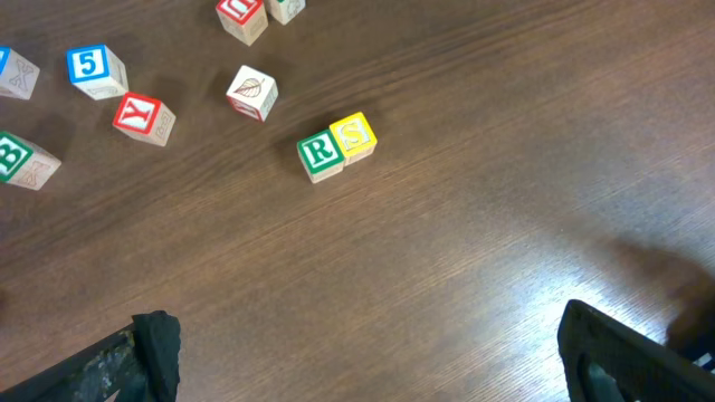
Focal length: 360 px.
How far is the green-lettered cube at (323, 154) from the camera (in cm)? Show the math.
True size ~ 3.2 cm
Edges: (303, 164), (338, 148)
Size in pixels = sqrt((338 - 303)**2 + (164 - 148)**2) = 38 px
Depth = focal length * true size / size in pixels = 360 * 3.2 / 38 = 30.3 cm
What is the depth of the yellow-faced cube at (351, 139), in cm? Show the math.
True size ~ 2.9 cm
Edges: (339, 145), (371, 130)
Size in pixels = sqrt((371 - 339)**2 + (145 - 130)**2) = 35 px
Depth = focal length * true size / size in pixels = 360 * 2.9 / 35 = 29.8 cm
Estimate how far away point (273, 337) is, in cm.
29.5
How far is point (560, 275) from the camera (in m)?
0.324
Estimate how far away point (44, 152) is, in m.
0.290
